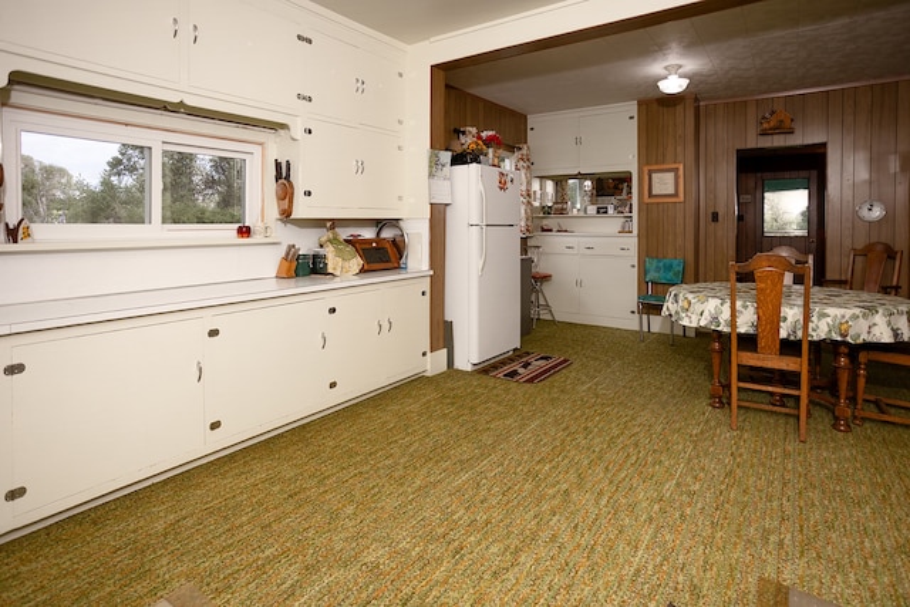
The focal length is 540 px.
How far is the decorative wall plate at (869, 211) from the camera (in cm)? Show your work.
Endpoints: (855, 211), (886, 211)
True size: about 32.7 cm
Size in pixels = 886 - 855 = 31 px
Distance from the camera = focal length * true size / size in pixels = 540 * 32.7 / 31 = 569.6 cm
